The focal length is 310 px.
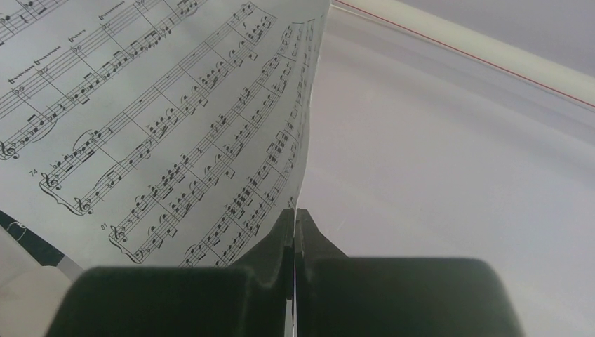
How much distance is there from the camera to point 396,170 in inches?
14.00

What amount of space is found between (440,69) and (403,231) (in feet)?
0.737

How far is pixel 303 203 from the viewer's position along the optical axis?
35.0 cm

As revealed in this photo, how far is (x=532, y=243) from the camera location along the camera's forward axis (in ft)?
1.025

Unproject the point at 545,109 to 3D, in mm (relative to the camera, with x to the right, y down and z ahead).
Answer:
(297, -74, 361)

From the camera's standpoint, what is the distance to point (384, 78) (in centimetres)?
40.5

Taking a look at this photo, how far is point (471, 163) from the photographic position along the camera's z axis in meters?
0.351

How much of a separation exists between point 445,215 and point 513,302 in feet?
0.334

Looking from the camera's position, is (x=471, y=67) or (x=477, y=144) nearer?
(x=477, y=144)

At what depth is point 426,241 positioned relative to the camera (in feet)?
1.058

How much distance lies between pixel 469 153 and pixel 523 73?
102mm

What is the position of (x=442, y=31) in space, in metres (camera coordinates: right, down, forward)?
(0.168, -0.162, 0.351)

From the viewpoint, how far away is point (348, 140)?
0.375 m

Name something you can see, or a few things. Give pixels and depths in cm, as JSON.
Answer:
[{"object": "white music sheet", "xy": [161, 119], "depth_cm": 21.2}]

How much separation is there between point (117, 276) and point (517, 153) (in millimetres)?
421

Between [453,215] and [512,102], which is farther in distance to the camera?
[512,102]

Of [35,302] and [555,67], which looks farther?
[555,67]

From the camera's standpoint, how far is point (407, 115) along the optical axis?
0.381m
